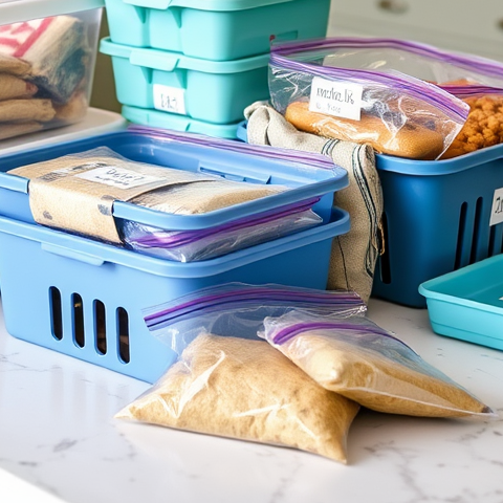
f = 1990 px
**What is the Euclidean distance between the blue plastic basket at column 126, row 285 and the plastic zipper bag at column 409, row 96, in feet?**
1.0 ft

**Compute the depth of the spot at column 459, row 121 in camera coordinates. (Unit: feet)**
5.5 ft

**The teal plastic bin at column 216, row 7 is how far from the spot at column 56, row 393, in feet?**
1.4 ft

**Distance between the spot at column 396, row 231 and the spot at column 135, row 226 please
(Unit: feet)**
0.9 ft

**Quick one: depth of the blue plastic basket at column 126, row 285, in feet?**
5.1 ft

